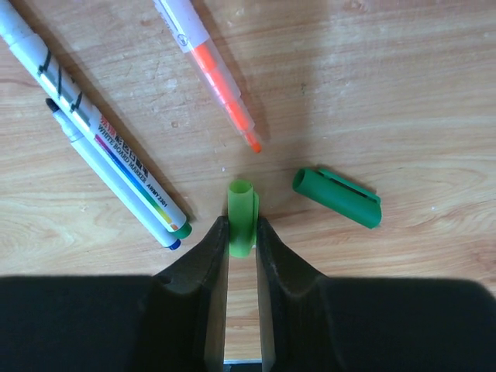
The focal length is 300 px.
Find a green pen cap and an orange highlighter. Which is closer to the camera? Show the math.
Green pen cap: pixel (328, 189), depth ≈ 12.6 cm
Orange highlighter: pixel (183, 21), depth ≈ 8.9 cm
Comparison: 8.9 < 12.6
Closer: orange highlighter
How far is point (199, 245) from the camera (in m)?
0.106
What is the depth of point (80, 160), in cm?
13.4
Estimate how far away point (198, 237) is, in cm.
16.2
